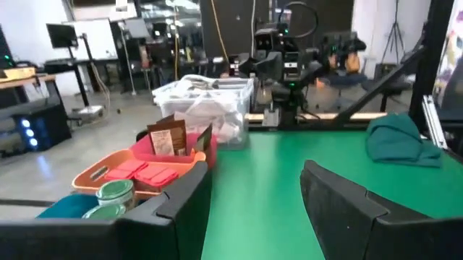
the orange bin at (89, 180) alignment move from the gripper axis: left: 27.9 centimetres, down: 17.7 centimetres
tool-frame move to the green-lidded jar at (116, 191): left: 16.6 centimetres, down: 12.5 centimetres, forward: 16.8 centimetres
